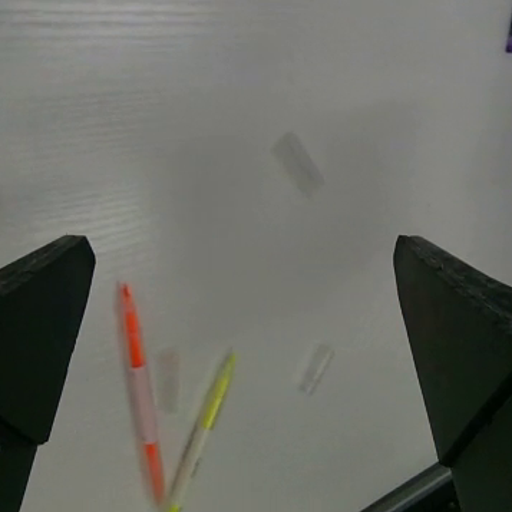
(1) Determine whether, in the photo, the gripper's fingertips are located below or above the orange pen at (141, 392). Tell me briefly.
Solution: The gripper's fingertips appear above the orange pen at (141, 392) in the photo.
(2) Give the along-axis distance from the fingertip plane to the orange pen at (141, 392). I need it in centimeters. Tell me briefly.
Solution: About 2.1 centimeters.
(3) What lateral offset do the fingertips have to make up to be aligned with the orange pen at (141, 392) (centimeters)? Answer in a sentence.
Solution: That's 5.8 centimeters to the left.
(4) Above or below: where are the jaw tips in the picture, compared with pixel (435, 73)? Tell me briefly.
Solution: The jaw tips appear below pixel (435, 73) in the picture.
